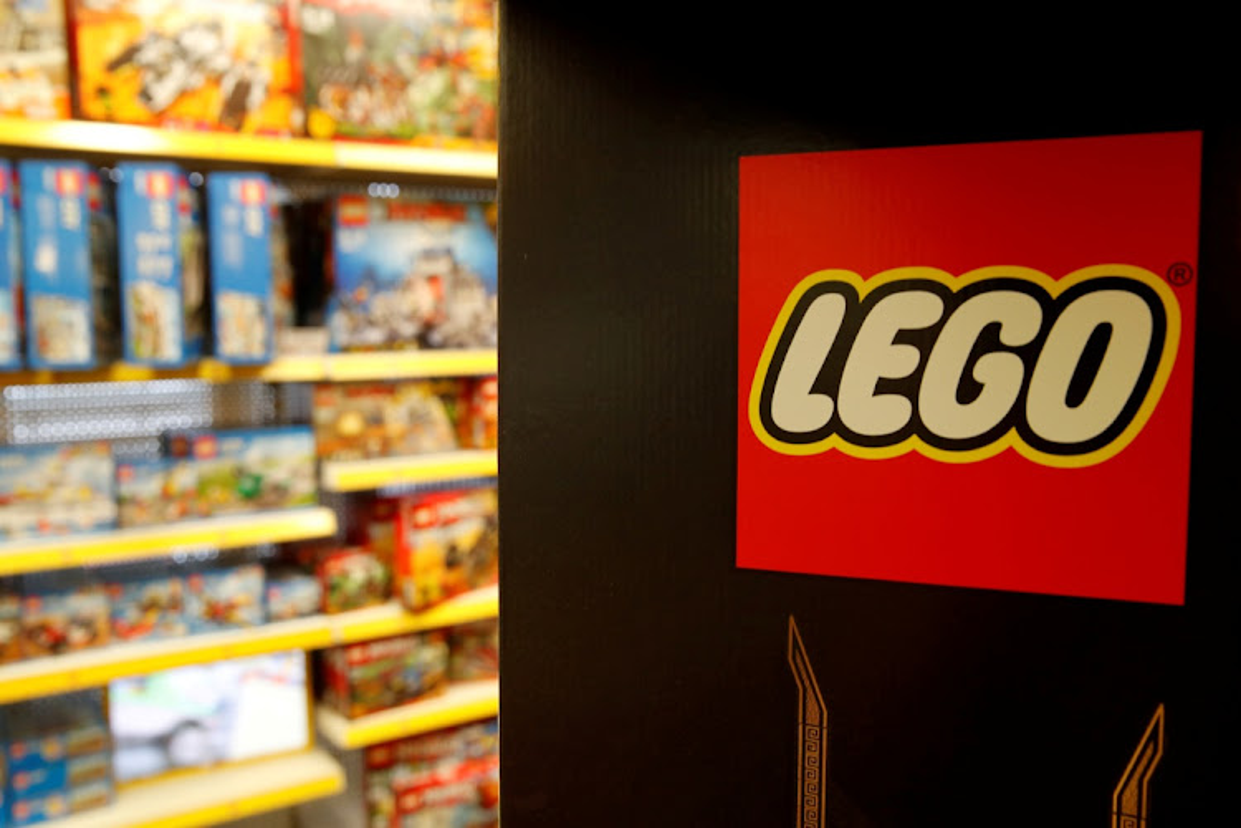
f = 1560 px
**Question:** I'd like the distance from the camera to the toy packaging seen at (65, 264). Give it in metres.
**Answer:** Approximately 1.861 m.

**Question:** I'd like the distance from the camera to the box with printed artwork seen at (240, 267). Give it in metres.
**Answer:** Approximately 2.002 m.

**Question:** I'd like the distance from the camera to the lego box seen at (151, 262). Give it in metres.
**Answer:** Approximately 1.927 m.

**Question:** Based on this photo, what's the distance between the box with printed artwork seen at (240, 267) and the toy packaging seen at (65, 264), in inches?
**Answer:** Somewhere around 8.9 in.

